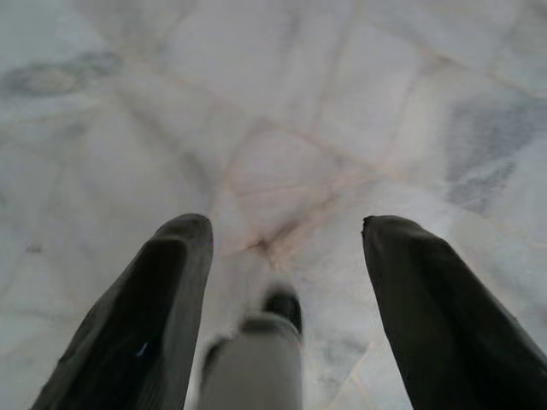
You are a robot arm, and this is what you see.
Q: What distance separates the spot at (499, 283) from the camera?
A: 62.0 centimetres.
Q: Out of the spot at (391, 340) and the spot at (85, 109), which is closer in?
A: The spot at (391, 340).
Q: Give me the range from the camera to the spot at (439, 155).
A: 64.5 centimetres.
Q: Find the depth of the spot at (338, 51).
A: 67.5 centimetres.
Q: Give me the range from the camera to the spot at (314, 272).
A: 63.7 centimetres.
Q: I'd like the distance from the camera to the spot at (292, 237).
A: 64.6 centimetres.
